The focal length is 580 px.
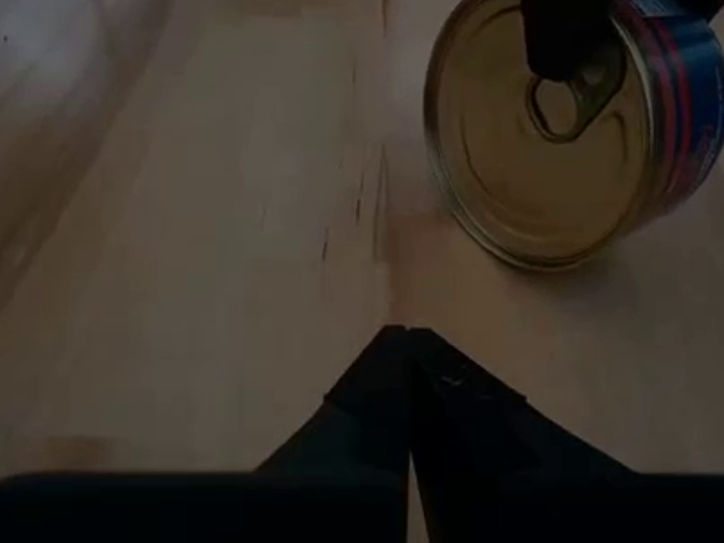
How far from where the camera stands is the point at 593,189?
0.157 m

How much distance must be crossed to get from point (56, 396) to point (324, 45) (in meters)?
0.210

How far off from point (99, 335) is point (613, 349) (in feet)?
0.496

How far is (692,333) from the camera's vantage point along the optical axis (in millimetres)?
181

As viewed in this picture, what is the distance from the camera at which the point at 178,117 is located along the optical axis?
241 mm

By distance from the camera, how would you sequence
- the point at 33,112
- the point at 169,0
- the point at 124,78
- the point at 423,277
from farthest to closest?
1. the point at 169,0
2. the point at 124,78
3. the point at 33,112
4. the point at 423,277

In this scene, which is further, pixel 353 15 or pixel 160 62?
pixel 353 15

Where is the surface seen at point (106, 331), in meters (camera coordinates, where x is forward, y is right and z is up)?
(0.169, -0.074, -0.017)

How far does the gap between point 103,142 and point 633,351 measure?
204 millimetres

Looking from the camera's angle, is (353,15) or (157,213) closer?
(157,213)

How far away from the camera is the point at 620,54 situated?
0.454ft

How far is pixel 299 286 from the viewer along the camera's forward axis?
18.4cm

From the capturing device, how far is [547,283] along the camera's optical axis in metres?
0.191

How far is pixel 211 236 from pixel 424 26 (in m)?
0.188

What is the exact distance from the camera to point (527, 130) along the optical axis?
16.6 centimetres

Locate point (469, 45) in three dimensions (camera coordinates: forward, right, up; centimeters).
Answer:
(16.9, 3.2, 6.6)

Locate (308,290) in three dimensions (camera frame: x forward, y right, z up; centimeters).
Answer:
(18.4, -1.7, -0.6)

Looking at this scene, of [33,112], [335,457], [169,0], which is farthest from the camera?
[169,0]

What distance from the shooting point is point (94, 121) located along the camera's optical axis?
23.6cm

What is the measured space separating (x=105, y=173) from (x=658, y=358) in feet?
0.653

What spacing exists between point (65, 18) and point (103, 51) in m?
0.041

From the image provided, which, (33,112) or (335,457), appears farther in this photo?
(33,112)

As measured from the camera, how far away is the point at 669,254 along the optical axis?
0.204 m
